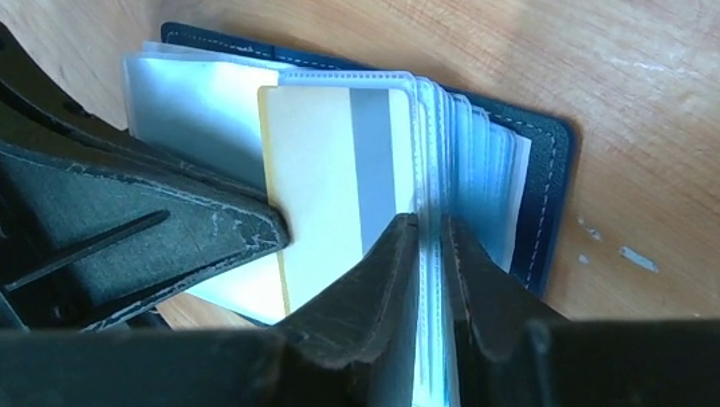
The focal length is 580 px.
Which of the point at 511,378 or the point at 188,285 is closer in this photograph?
the point at 511,378

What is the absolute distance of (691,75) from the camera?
10.1 centimetres

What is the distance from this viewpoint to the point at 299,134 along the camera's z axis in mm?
168

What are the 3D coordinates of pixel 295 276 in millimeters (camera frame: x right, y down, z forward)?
(-20, 23, 191)

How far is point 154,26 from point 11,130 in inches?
3.62

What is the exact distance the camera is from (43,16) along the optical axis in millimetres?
335

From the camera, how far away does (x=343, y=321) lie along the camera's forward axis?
82 mm

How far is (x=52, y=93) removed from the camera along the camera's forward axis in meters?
0.195

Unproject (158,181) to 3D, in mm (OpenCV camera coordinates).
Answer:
(-58, -7, 177)

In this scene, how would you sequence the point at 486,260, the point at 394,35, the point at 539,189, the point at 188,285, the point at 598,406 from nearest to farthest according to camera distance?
the point at 598,406 < the point at 486,260 < the point at 539,189 < the point at 394,35 < the point at 188,285

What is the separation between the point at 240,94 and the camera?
0.599 feet

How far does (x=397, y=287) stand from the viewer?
0.320 feet

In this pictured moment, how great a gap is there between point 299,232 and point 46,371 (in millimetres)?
146

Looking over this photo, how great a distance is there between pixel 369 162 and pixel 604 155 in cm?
6.2

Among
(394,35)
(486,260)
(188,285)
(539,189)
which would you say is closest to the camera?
(486,260)

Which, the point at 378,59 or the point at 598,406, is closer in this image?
the point at 598,406

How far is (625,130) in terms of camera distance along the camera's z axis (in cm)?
11.4

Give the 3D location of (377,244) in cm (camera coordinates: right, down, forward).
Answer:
(0.4, 0.8, 12.1)

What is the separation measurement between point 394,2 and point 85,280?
5.13 inches

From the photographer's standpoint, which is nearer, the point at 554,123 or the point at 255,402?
the point at 255,402

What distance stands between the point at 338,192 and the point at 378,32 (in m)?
0.046

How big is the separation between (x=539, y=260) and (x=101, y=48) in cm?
24.6

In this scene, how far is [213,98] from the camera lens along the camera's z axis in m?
0.190
